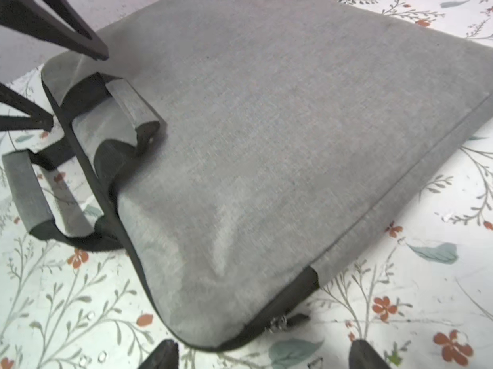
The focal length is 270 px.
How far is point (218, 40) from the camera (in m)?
0.272
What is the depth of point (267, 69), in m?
0.228
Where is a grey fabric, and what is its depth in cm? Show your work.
Location: (316, 102)
Opposite edges: (118, 212), (428, 29)
Apparent span = √((428 − 118)² + (212 − 29)²) = 360 px
True span ≈ 27.8 cm
Distance = focal length × true span / apparent span = 270 × 27.8 / 360 = 20.9 cm
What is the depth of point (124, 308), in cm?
18.3
